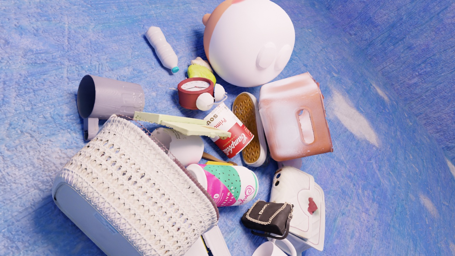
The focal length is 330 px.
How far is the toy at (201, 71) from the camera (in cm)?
92.2
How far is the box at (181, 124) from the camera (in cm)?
68.5
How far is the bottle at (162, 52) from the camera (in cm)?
86.3
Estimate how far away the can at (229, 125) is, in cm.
81.5
